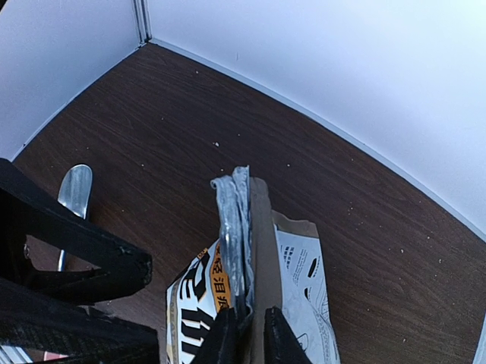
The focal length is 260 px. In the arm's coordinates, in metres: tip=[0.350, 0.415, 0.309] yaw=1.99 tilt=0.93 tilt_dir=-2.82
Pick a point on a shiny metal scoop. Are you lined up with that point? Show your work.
Shiny metal scoop: pixel (74, 192)
Where the gripper would land if it went straight down: (250, 318)
Error right in the image ≈ -0.247 m
Error up in the image ≈ 0.156 m
Image right, in the arm's axes = (cos(yaw), sin(yaw)) = (cos(1.99), sin(1.99)) = (-0.407, 0.913)
Image up, in the arm's axes = (-sin(yaw), cos(yaw)) = (-0.913, -0.407)
Move = error right × image right + error up × image up = -0.247 × (-0.407, 0.913) + 0.156 × (-0.913, -0.407) = (-0.042, -0.289) m
Target = tip + move = (0.350, 0.415) + (-0.042, -0.289) = (0.308, 0.126) m
Length of the move = √((-0.042)² + (-0.289)²) = 0.292 m
Lined up (within 0.02 m)? 0.292 ≥ 0.02, so no
